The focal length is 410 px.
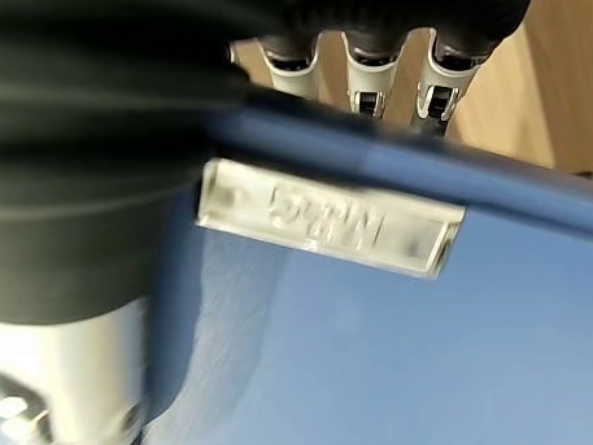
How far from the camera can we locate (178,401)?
11.2cm

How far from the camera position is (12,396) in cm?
6.8

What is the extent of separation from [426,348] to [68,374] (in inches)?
3.04

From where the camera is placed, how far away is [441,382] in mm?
101

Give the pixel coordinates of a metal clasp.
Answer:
(331, 216)

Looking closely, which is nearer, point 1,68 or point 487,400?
point 1,68

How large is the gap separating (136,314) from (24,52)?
4.8cm

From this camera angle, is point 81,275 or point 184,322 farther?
point 184,322

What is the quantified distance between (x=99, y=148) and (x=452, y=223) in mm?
65

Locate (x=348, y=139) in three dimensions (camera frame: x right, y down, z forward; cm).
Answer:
(1.0, -1.6, 7.9)

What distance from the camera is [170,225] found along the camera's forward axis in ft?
0.292

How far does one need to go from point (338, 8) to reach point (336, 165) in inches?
1.13

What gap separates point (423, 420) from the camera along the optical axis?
4.19 inches

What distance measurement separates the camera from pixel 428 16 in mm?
82

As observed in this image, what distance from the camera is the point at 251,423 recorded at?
11.1 centimetres

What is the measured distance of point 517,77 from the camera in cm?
38.4

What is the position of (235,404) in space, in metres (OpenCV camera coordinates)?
(-0.017, 0.049, 0.108)
